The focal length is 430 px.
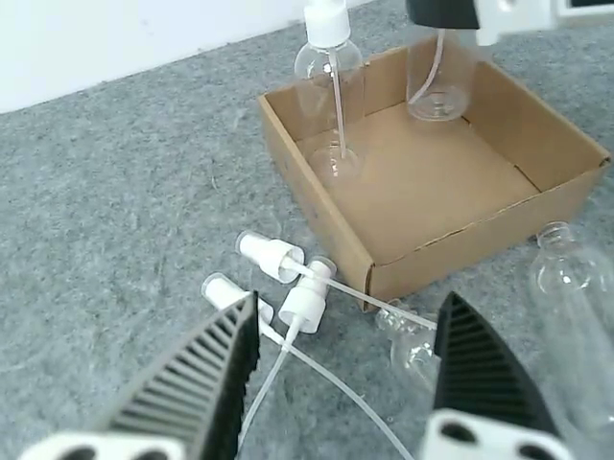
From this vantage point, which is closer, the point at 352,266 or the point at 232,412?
the point at 232,412

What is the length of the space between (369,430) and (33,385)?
0.628ft

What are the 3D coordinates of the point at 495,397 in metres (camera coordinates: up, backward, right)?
(-0.032, -0.085, 0.037)

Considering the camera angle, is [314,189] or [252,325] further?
[314,189]

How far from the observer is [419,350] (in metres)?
0.227

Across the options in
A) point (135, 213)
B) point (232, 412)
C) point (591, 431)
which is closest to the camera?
point (232, 412)

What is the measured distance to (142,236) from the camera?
11.53 inches

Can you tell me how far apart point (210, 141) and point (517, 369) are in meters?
0.293

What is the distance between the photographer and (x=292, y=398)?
0.222 meters

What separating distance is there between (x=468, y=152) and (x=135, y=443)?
300 mm

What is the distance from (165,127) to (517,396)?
333 millimetres

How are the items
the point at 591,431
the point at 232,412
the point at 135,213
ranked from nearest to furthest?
the point at 232,412
the point at 591,431
the point at 135,213

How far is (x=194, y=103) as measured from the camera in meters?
0.369

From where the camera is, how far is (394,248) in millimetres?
277

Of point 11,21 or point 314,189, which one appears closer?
point 314,189

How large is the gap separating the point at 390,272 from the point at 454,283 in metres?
0.053

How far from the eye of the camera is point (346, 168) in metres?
0.316

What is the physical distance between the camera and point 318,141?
1.025ft

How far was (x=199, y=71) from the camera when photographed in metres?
0.394

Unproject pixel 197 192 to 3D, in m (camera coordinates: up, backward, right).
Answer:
(0.030, -0.310, -0.078)

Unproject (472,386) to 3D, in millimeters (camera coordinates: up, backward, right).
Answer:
(-31, -89, 34)

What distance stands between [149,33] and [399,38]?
0.770 ft

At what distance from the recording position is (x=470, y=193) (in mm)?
295
